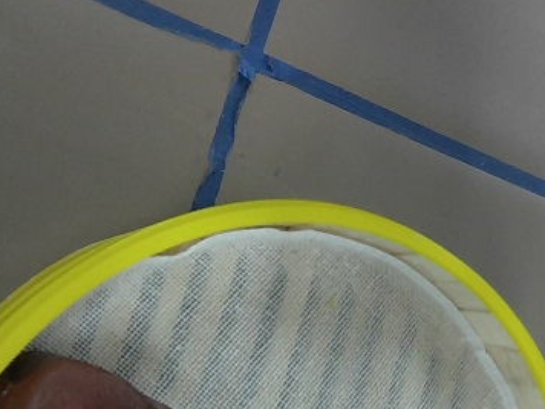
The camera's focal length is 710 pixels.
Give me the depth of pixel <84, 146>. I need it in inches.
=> 12.8 in from the camera.
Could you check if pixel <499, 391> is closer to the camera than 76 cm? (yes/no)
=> Yes
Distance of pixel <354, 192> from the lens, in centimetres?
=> That's 36.4 cm.
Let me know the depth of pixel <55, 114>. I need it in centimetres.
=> I'd say 32.4 cm.
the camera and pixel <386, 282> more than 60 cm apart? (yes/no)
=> No
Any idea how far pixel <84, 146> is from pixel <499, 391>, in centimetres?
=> Around 22.2 cm, point to point.
